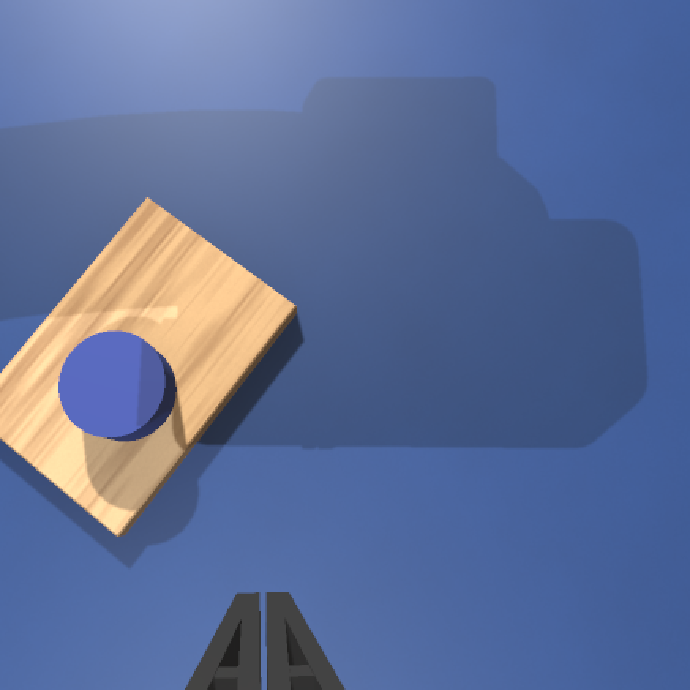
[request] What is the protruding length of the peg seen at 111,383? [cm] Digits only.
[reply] 1.7
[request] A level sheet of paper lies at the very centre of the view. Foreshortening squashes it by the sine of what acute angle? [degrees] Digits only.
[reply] 79
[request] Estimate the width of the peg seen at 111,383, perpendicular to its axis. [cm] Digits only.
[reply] 2.9
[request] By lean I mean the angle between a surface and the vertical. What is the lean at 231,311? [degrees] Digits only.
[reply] 90
